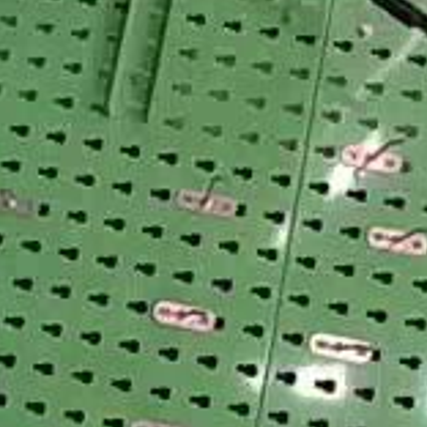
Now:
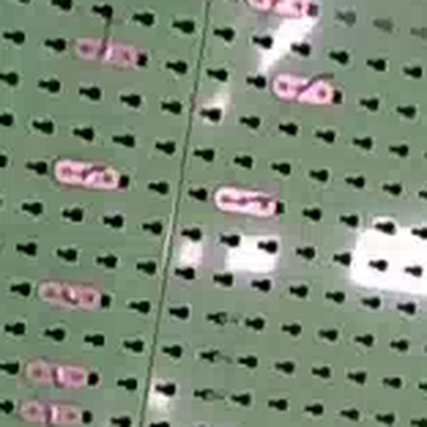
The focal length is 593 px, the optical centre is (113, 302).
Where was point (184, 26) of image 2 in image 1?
[281, 180]
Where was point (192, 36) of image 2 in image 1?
[289, 189]
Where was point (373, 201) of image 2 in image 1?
out of view
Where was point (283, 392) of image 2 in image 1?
out of view
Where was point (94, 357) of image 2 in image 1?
out of view
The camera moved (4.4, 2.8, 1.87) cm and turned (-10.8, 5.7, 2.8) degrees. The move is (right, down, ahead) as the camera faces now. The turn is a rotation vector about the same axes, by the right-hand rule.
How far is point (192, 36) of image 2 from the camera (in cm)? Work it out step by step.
Same point in image 1: (289, 189)
Lens distortion: small
Without the rotation = (289, 189) rotated by (10.8, -5.7, -2.8) degrees = (226, 64)
Shift in x = 226 - 192 = 34 px
Pixels from centre = 226 - 113 = 113 px
Depth = (focal length × move right - pixels from centre × move ahead) / shift = (593 × 4.4 - 113 × 1.87) / 34 = (2609.2 - 211.31) / 34 = 2397.89 / 34 = 70.5 cm
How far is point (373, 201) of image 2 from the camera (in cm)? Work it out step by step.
Same point in image 1: out of view, so can't triangulate
Depth by eye ≈ 75.1 cm
